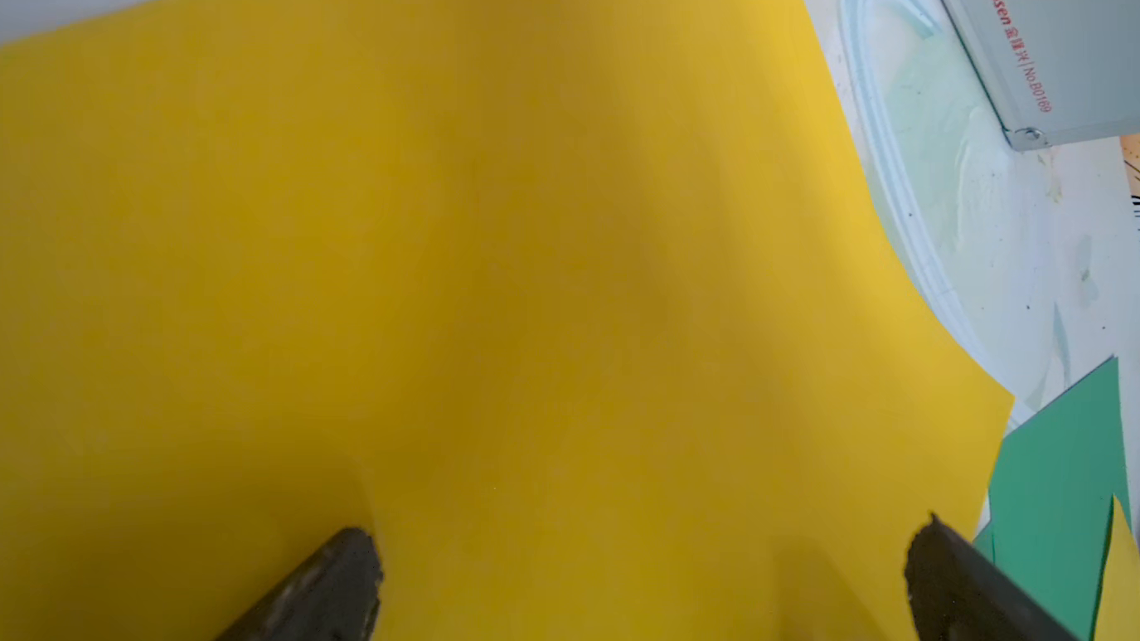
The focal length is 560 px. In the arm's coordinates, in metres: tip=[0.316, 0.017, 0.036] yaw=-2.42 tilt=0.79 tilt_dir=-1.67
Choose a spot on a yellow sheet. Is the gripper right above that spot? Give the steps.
Yellow sheet: at (404, 236)
Going straight down, the gripper lands at: (568, 505)
Gap right in the picture ≈ -0.034 m
Gap up in the picture ≈ 0.052 m
Picture right, in the arm's axes = (cos(yaw), sin(yaw)) = (cos(-2.42), sin(-2.42)) = (-0.751, -0.661)
Picture up, in the arm's axes = (-sin(yaw), cos(yaw)) = (0.661, -0.751)
Move = gap right × picture right + gap up × picture up = -0.034 × (-0.751, -0.661) + 0.052 × (0.661, -0.751) = (0.060, -0.017) m
New position = tip + move = (0.316, 0.017) + (0.060, -0.017) = (0.376, 0.000) m
Length of the move = √(0.060² + (-0.017)²) = 0.062 m
Lined up (within 0.02 m)? 0.062 ≥ 0.02, so no
